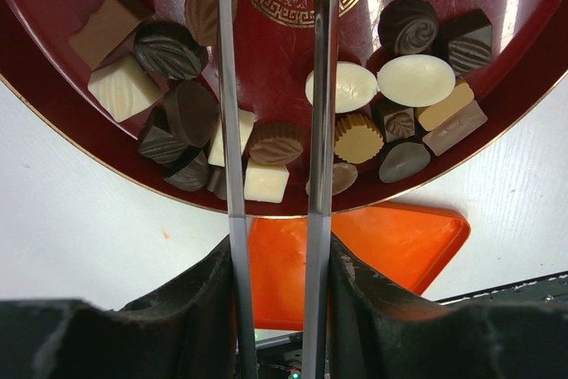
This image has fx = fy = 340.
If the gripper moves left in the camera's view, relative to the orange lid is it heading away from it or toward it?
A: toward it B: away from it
B
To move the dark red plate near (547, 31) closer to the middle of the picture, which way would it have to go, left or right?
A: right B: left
B
